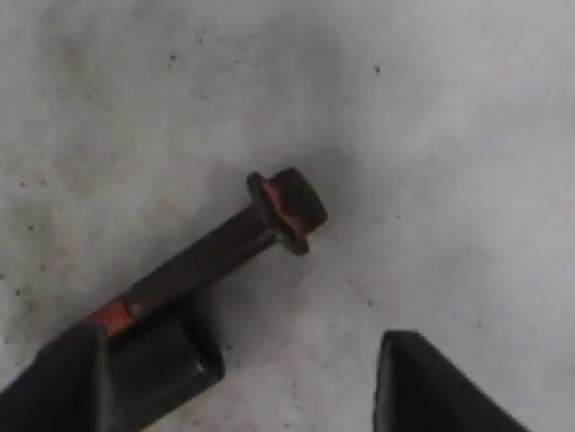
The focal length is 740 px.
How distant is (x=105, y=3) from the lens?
165mm

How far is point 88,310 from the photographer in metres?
0.168

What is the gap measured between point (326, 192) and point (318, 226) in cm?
1.1

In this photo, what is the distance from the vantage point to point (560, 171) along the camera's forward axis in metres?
0.159

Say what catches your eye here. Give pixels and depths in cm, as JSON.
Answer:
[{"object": "sleeve", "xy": [166, 362], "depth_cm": 15.5}, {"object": "bolt", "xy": [217, 251], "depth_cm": 15.6}]

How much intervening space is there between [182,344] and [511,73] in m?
0.090

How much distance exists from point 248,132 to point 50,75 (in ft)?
0.159

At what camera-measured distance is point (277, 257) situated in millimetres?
164

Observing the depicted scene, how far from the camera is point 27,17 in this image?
166 millimetres

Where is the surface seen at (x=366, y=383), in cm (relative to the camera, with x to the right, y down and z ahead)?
(1.7, 3.6, 16.4)

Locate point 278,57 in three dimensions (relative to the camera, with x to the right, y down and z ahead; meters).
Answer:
(-0.002, -0.035, 0.162)

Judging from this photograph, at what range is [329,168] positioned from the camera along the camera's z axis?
0.163 m

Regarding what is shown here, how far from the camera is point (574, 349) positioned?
0.528ft

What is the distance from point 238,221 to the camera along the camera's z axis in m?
0.157
